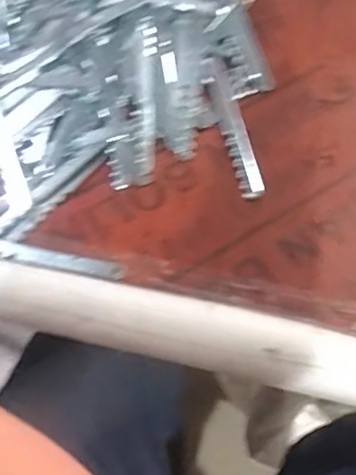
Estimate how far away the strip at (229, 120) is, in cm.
50.0
